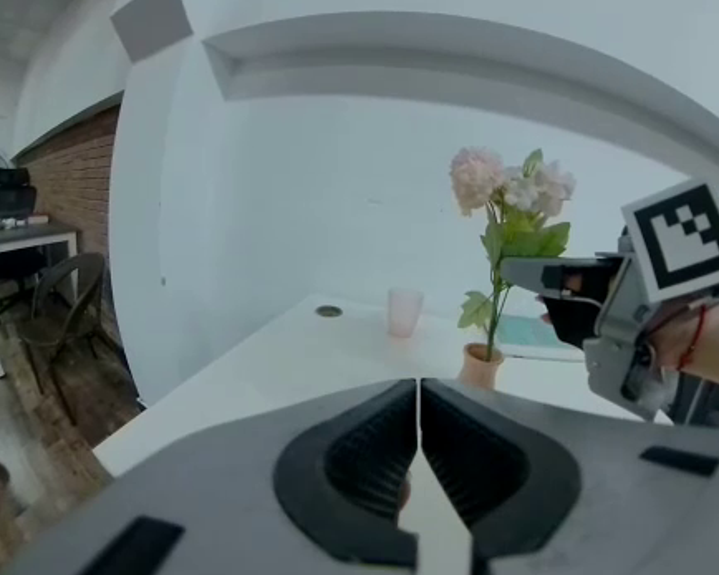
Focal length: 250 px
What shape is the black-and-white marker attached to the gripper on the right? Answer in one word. Square
Compared with the spot at [413, 367], is the wall at [376, 158] farther from the camera? Return a boolean. true
From where this photo was taken, how far away is the spot at [413, 222], in cm? Number only. 62.4
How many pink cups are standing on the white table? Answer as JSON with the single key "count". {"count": 1}
Depth reading at the spot at [395, 116], in cm? Number only. 55.9
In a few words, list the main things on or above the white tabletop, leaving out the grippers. Pink cup, flowers in a vase, teal flat object, dark round disc
